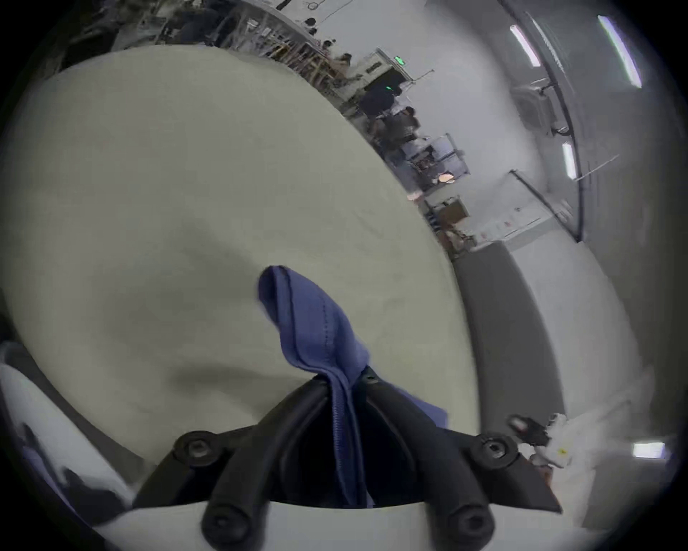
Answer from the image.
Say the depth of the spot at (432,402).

469 mm.

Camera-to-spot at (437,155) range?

5806 mm.

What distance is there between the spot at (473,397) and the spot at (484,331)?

423 mm.

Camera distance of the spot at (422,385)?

459 mm.

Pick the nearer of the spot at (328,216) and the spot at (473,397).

The spot at (328,216).

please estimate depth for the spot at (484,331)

1062 mm.

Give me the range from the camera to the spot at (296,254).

301 mm.

